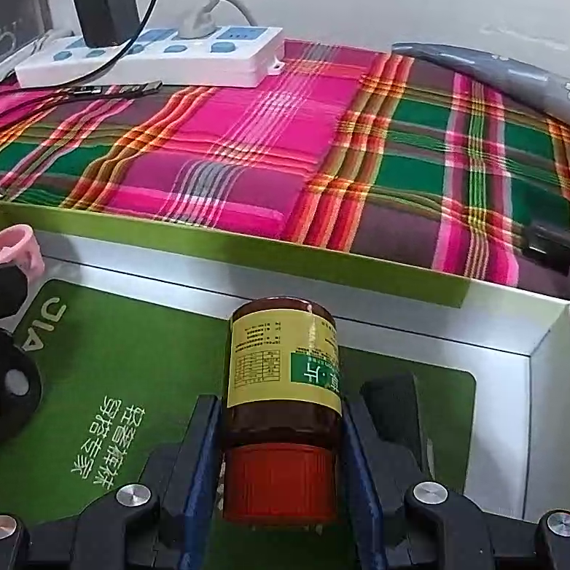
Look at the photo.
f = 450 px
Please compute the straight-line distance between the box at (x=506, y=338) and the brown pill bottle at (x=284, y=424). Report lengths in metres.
about 0.096m
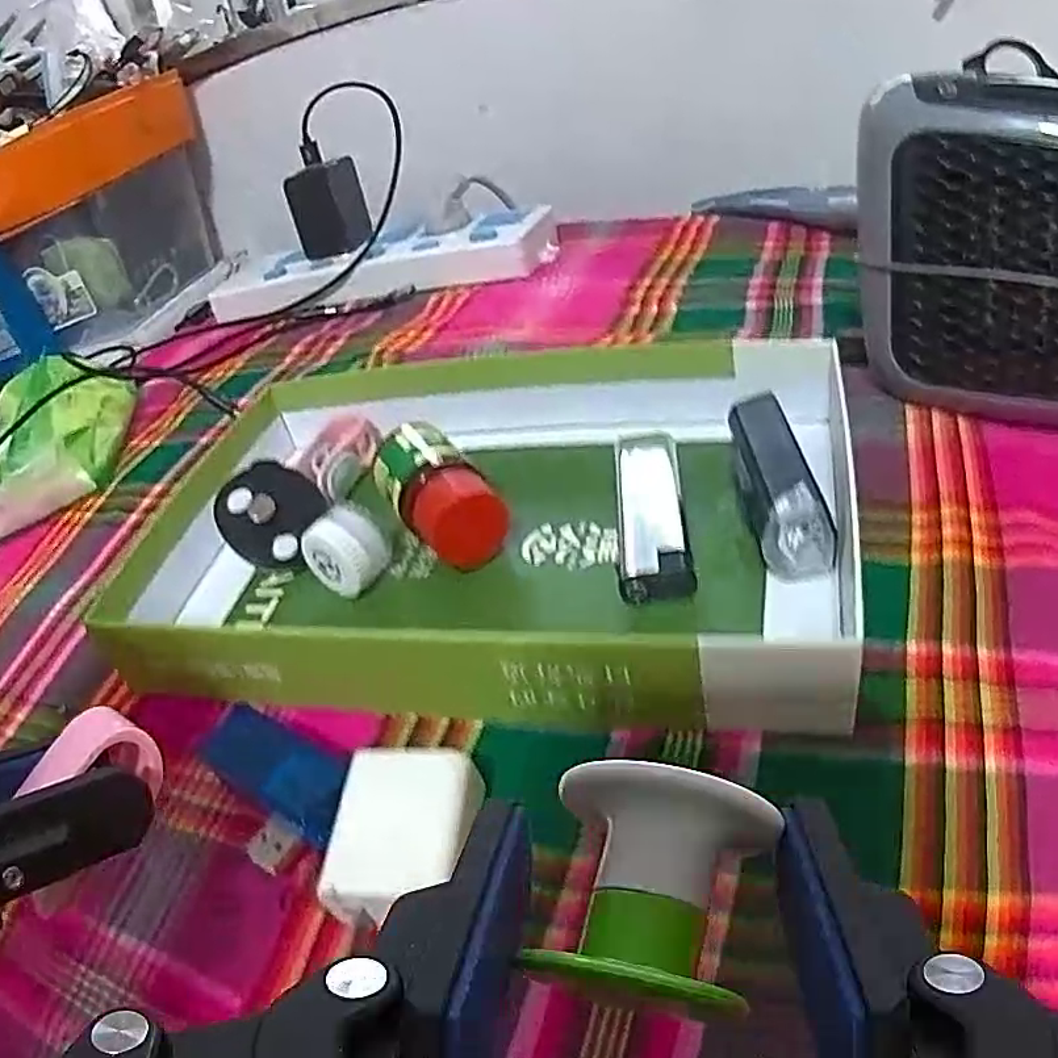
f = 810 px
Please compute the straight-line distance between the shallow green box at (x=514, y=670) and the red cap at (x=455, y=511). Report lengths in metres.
about 0.070m
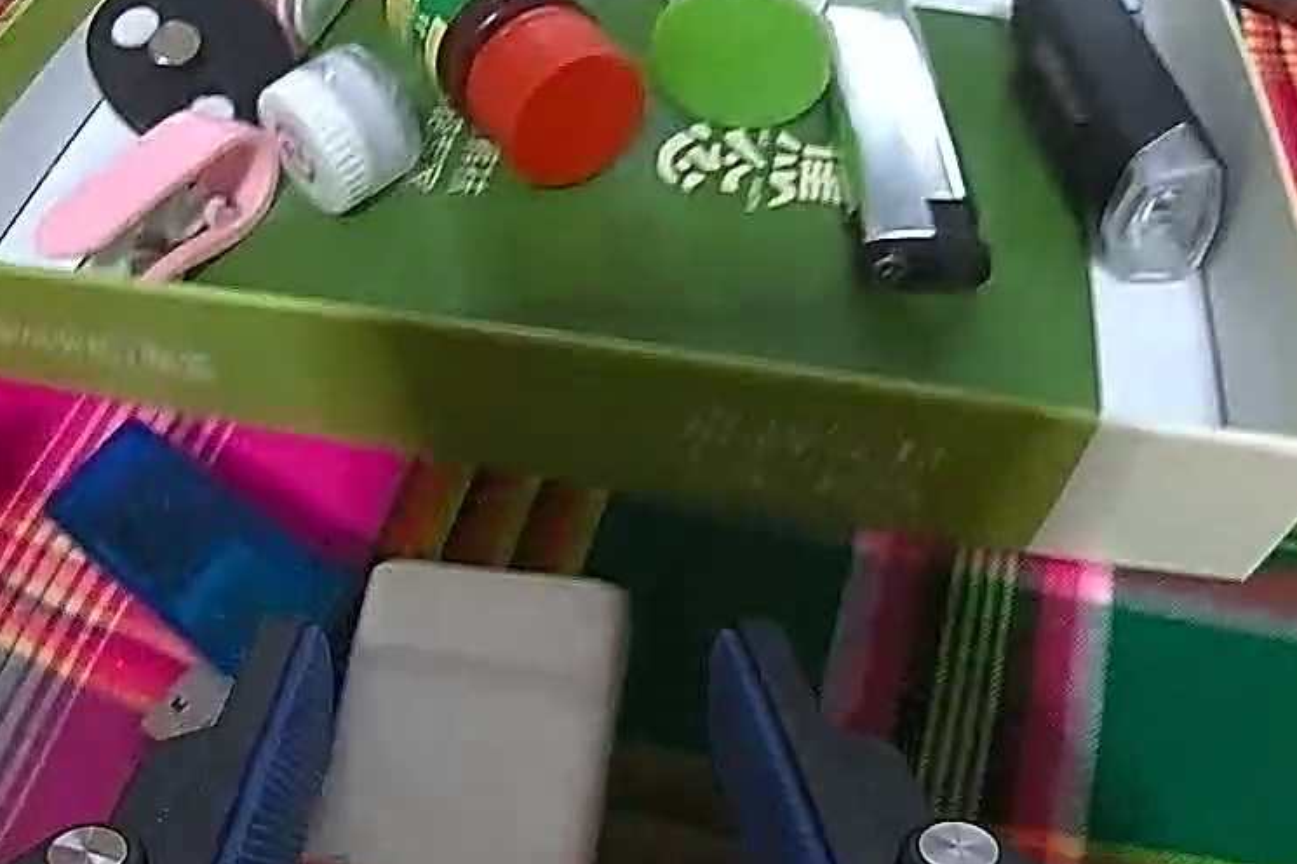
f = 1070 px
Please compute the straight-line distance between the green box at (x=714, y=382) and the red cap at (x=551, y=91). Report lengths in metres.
about 0.070m
